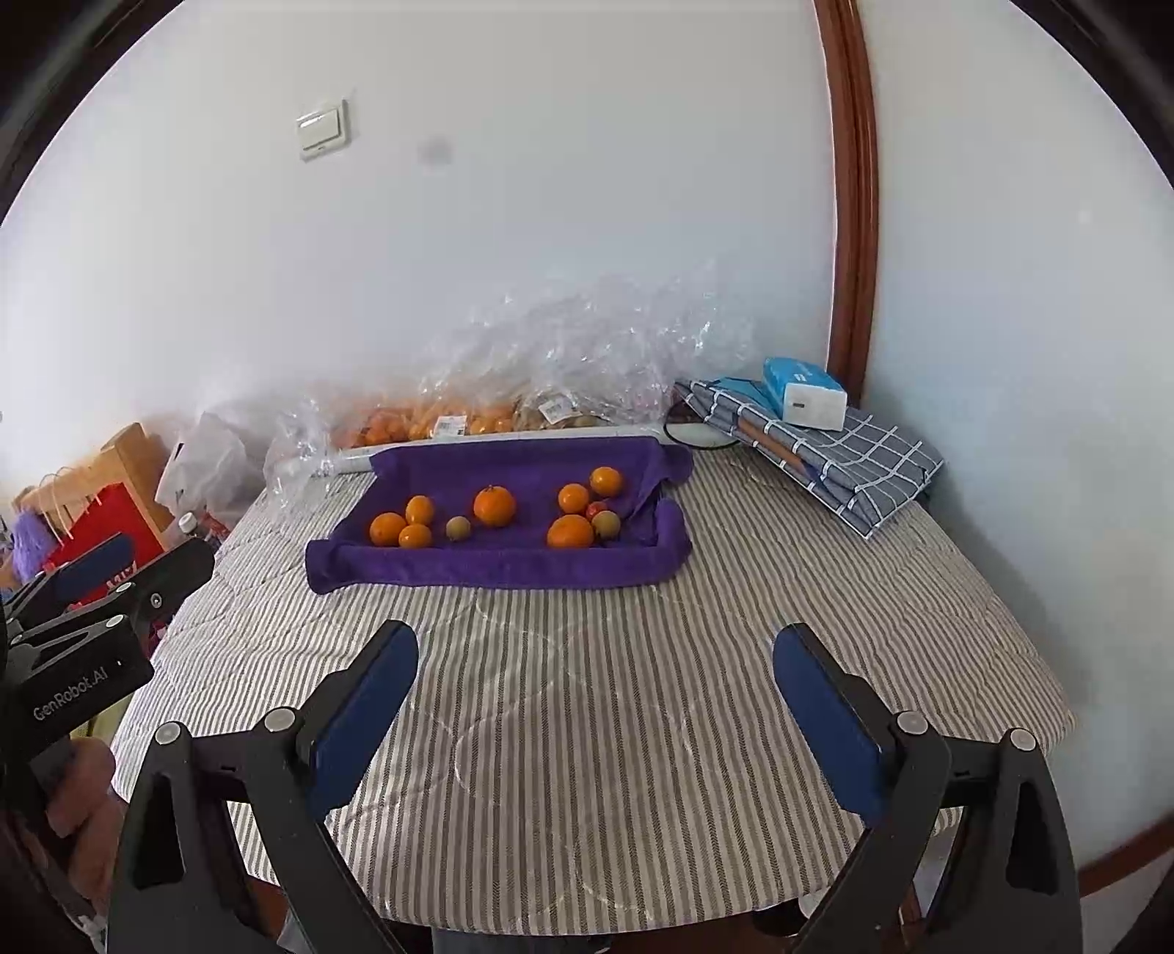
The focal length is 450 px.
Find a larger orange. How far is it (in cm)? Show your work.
Position in the image: (572, 531)
Edges: (548, 530), (593, 530)
Span in the image = 593 - 548 = 45 px
Real span ~ 4.1 cm
Distance from the camera = focal length * real span / span in the image = 450 * 4.1 / 45 = 41.0 cm
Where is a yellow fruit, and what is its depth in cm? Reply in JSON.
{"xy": [385, 528], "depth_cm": 42.6}
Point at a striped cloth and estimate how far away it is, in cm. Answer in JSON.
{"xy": [588, 763], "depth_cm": 25.2}
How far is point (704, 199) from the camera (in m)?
0.548
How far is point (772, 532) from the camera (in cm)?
42.7
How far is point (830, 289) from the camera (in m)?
0.630
